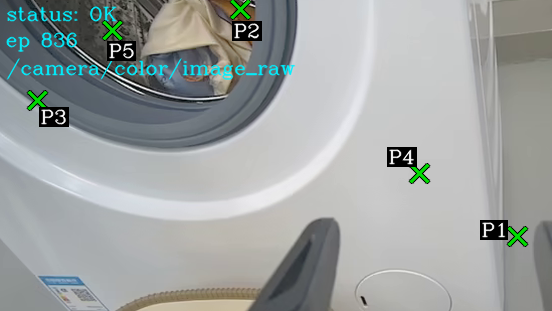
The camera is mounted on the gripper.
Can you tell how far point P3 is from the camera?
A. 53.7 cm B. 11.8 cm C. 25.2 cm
A
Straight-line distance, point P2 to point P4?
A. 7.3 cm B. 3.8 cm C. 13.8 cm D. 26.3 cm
D
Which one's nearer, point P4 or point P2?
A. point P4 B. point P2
A
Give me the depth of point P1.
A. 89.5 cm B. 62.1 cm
B
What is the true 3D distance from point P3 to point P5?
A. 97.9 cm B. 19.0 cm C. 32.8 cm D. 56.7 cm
B
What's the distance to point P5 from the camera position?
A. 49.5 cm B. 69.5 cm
B
